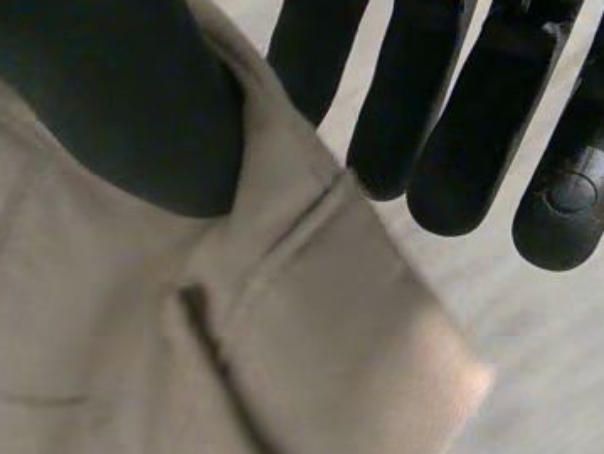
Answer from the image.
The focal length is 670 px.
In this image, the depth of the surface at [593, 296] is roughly 564 millimeters.
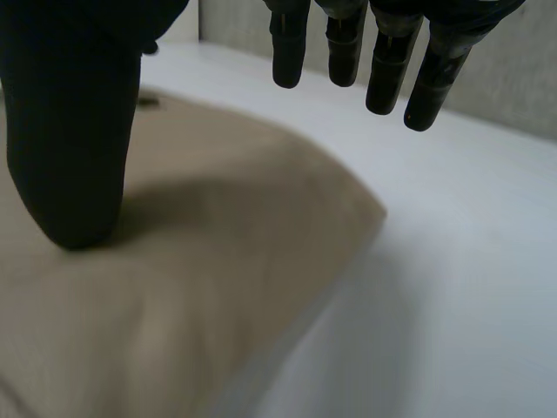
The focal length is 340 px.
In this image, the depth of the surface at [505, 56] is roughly 491 millimeters.
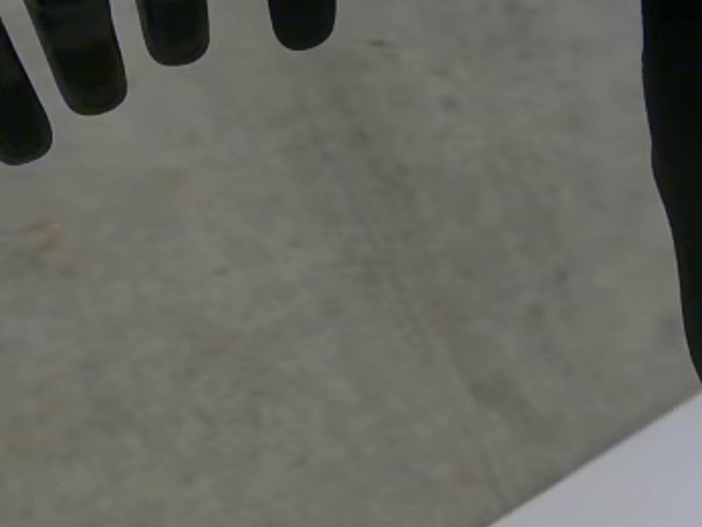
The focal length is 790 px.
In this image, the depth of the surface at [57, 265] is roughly 628 millimeters.
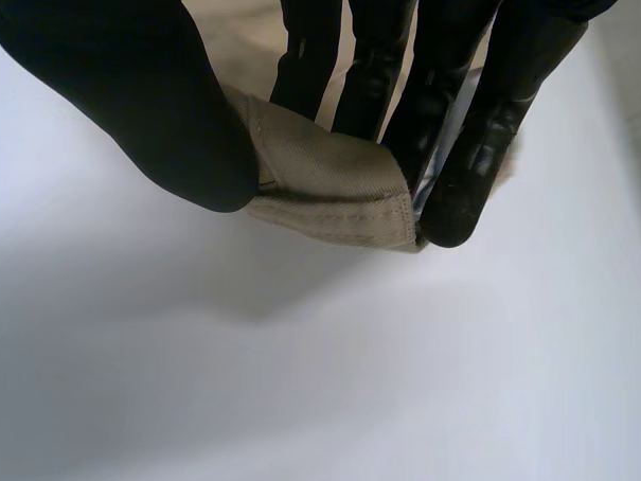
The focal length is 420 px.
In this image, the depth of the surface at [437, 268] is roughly 319 millimeters.
